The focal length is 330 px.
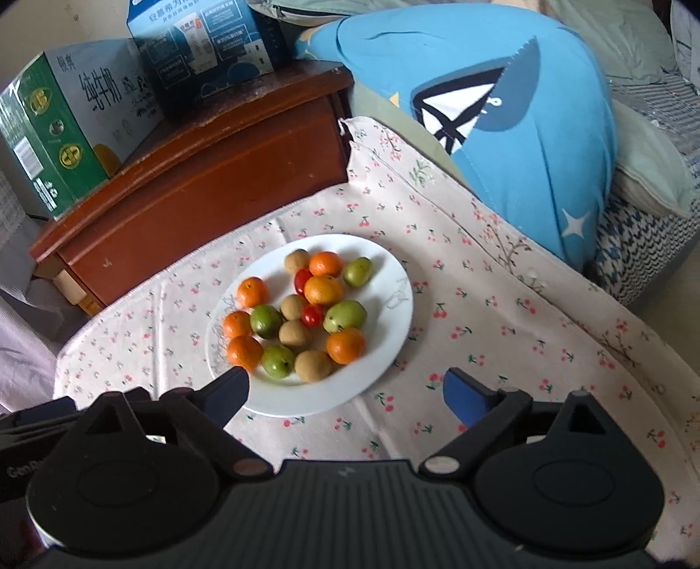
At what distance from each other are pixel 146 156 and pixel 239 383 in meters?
0.318

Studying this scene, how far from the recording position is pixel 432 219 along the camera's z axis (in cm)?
30.7

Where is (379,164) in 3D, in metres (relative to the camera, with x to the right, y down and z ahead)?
(0.039, -0.150, 0.353)

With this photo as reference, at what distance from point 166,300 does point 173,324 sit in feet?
0.178

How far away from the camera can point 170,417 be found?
7.3 centimetres

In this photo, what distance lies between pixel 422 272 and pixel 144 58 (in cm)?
61.3

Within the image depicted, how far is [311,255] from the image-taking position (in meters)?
0.338

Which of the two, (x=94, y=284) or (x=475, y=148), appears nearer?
(x=475, y=148)

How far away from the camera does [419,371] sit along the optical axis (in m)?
0.245

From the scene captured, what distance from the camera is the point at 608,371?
175 mm

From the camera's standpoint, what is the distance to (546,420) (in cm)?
7.5

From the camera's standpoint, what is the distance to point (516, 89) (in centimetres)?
13.5

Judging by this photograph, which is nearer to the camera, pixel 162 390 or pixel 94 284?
pixel 162 390

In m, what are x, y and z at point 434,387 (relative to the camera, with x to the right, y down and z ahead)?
(0.067, 0.070, 0.234)

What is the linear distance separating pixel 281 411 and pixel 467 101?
26.1 centimetres

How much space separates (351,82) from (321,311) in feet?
0.912

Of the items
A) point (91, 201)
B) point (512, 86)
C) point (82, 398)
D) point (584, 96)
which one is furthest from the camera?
point (82, 398)

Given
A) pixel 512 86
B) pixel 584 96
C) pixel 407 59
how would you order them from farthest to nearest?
pixel 407 59, pixel 512 86, pixel 584 96

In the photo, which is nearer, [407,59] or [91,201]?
[407,59]

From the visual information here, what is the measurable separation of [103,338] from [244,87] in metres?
0.429

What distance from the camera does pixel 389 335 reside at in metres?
0.262

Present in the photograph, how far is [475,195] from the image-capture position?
22.1 cm

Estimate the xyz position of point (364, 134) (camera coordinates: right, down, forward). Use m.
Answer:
(0.022, -0.189, 0.350)
